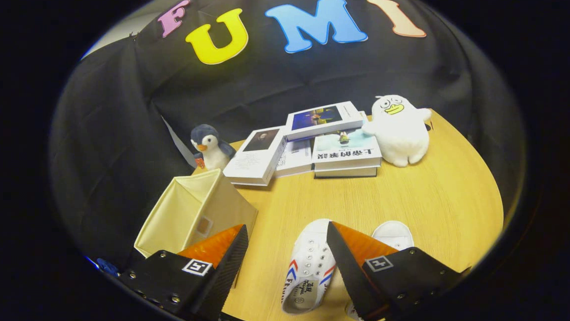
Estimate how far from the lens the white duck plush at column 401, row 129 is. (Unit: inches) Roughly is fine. 12 inches
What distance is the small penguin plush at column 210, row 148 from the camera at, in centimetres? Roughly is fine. 52 centimetres
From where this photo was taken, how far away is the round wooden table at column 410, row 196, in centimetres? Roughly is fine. 27 centimetres
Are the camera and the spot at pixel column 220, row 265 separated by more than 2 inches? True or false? True
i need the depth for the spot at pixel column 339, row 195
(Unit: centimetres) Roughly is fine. 36 centimetres
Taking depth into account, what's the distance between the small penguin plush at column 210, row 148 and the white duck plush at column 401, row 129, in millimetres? 567 millimetres
